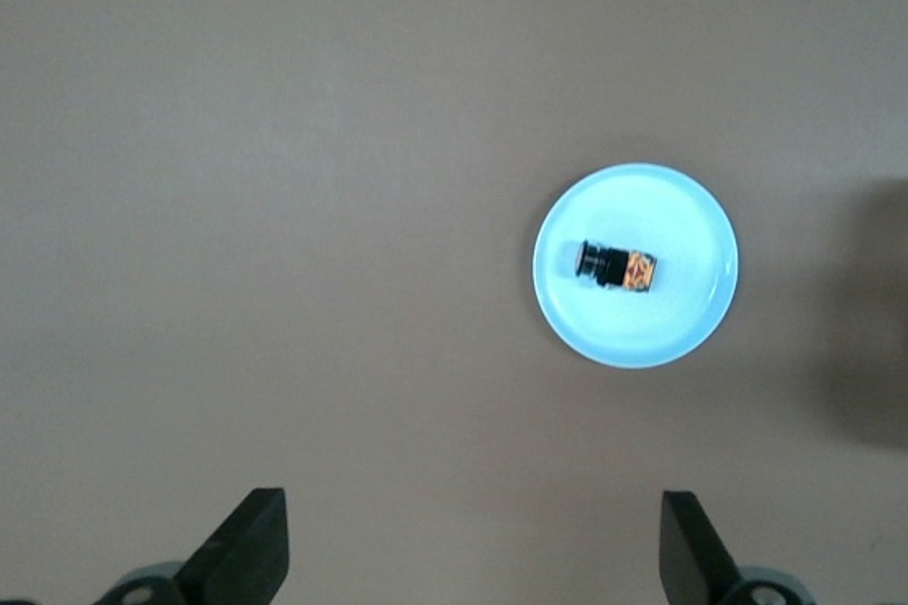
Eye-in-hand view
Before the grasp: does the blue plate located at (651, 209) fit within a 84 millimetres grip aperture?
No
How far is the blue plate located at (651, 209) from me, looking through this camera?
579 millimetres
